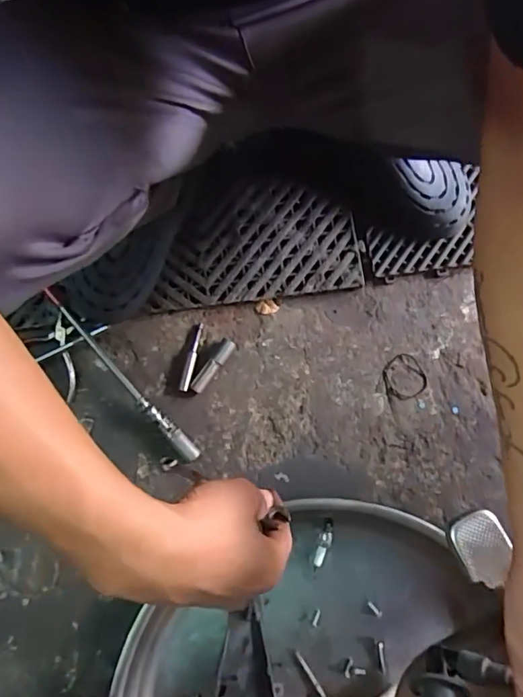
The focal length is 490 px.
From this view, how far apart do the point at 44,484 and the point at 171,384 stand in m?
0.416

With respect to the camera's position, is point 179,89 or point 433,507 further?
point 433,507

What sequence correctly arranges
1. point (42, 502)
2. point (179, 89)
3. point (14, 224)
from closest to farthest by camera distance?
point (42, 502), point (14, 224), point (179, 89)

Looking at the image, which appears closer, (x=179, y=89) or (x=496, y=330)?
(x=496, y=330)

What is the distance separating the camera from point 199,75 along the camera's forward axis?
408 millimetres

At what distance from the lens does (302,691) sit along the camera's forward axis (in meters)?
0.578

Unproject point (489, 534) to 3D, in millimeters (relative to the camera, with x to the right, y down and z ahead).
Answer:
(168, 137, 367)

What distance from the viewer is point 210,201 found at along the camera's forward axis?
67.1 cm

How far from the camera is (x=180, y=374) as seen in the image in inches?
25.25

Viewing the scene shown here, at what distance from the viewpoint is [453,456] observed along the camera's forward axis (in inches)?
25.19

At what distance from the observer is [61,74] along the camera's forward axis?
0.329 m

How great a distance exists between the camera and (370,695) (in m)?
0.578

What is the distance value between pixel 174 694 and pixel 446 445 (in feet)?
1.444

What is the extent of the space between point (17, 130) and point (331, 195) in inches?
17.84

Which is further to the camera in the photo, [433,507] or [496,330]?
[433,507]

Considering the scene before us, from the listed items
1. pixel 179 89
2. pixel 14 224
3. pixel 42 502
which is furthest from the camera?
pixel 179 89

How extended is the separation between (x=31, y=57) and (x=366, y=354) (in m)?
0.489

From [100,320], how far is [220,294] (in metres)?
0.157

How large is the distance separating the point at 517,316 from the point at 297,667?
20.02 inches

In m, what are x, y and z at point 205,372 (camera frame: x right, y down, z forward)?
(-0.072, 0.030, 0.624)

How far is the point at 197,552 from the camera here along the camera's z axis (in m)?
0.263

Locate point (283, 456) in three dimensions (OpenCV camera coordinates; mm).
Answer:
(28, 138, 630)

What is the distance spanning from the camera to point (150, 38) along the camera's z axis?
15.10 inches
